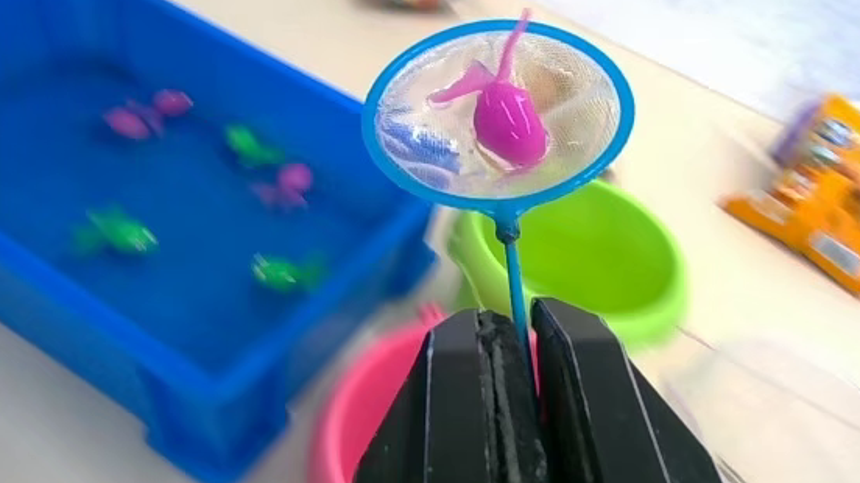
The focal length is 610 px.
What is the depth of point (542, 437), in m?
0.068
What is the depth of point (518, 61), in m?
0.177
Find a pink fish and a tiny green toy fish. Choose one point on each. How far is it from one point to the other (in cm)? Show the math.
Pink fish: at (133, 120), depth ≈ 37.9 cm
Tiny green toy fish: at (254, 155), depth ≈ 38.1 cm
Difference in the image plane ≈ 7.9 cm
Depth difference = 38.1 - 37.9 = 0.2 cm
Total distance = √(difference in the image plane² + depth difference²) = √(7.9² + 0.2²) = 7.9 cm
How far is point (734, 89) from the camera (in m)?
0.738
